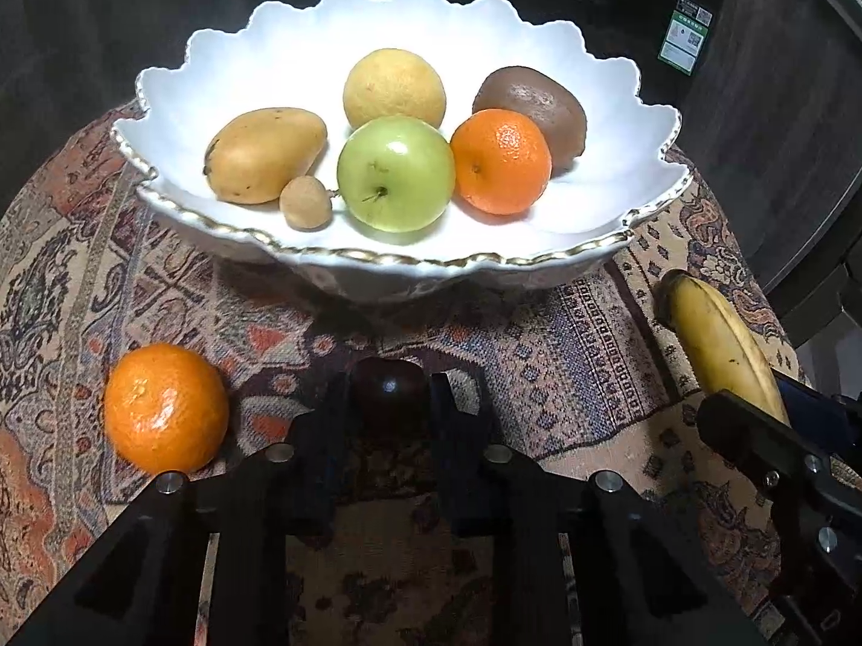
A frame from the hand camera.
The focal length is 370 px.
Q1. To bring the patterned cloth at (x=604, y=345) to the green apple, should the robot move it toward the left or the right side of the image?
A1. Left

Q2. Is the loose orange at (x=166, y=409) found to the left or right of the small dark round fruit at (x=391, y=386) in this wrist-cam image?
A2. Left

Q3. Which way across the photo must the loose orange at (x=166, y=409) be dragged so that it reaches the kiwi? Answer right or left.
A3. Right

